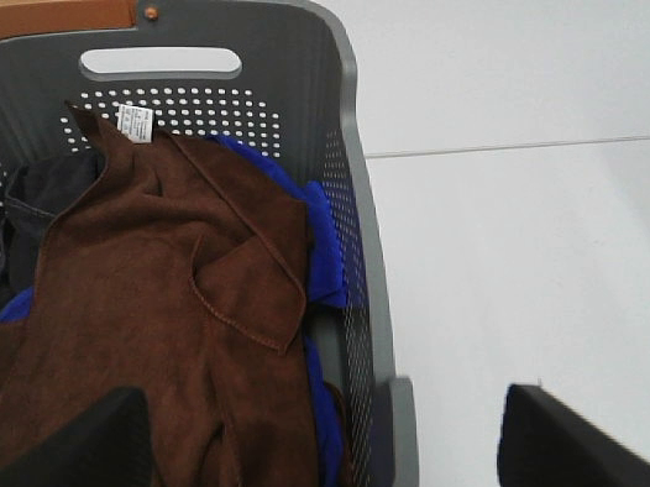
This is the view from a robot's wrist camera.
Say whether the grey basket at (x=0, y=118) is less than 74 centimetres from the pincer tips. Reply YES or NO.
YES.
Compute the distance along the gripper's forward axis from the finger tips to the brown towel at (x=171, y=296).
25.9 centimetres.
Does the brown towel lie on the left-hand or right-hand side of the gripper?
Left.
